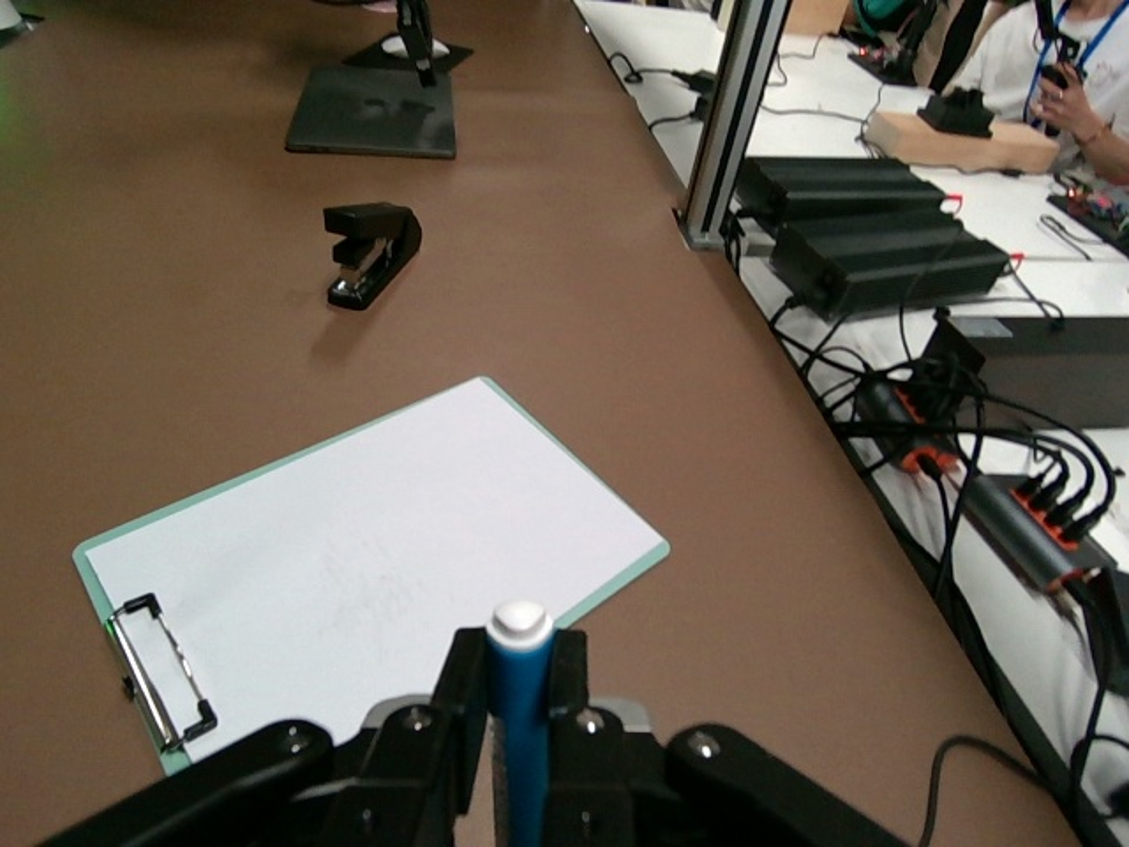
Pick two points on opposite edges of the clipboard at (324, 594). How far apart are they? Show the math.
Real size ≈ 31.1 cm
Edge pixels: (124, 679), (597, 479)
Size in pixels = √((597 − 124)² + (679 − 479)²) = 514 px
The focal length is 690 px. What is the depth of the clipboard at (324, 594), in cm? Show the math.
Depth = focal length × real size ÷ size in pixels = 690 × 31.1 ÷ 514 = 41.7 cm
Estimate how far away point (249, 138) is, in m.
0.864
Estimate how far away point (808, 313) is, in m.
0.730
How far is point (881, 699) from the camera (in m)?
0.408
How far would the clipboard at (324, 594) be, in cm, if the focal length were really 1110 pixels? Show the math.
Depth = focal length × real size ÷ size in pixels = 1110 × 31.1 ÷ 514 = 67.2 cm
